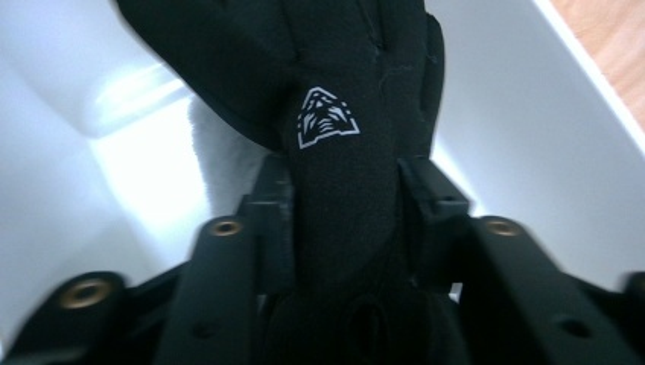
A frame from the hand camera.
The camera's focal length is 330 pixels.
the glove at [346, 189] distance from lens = 3 in
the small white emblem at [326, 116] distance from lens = 4 in
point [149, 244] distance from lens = 7 in
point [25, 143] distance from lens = 7 in
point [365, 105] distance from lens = 4 in
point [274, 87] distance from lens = 4 in
